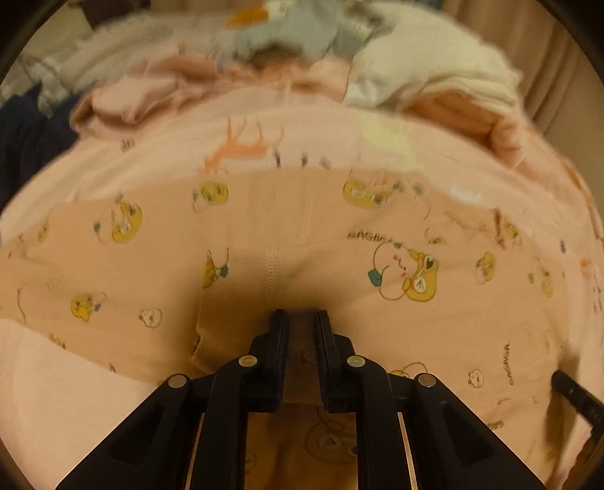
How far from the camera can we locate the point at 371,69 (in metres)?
0.216

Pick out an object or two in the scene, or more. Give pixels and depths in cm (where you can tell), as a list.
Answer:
- curtain (547, 56)
- pink bedsheet (181, 150): 16.8 cm

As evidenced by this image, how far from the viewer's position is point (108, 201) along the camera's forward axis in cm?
13.8

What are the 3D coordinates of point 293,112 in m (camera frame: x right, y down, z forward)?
(-0.008, -0.145, 0.197)

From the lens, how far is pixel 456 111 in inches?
8.34

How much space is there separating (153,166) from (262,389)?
189mm

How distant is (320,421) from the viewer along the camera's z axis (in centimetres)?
9.2

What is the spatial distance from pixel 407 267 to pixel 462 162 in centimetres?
19.1

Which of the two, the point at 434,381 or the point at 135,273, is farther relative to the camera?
the point at 135,273

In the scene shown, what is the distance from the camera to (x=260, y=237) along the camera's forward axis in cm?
14.1

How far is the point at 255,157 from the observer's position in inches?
7.03

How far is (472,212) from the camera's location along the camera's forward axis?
18.0 centimetres

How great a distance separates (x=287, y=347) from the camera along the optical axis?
0.098 m

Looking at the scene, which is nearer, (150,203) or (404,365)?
(404,365)

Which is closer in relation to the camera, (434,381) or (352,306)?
(434,381)

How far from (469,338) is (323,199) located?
13.9 cm

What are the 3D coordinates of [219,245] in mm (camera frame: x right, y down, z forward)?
(-49, -8, 135)

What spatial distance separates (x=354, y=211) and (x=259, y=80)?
0.279m
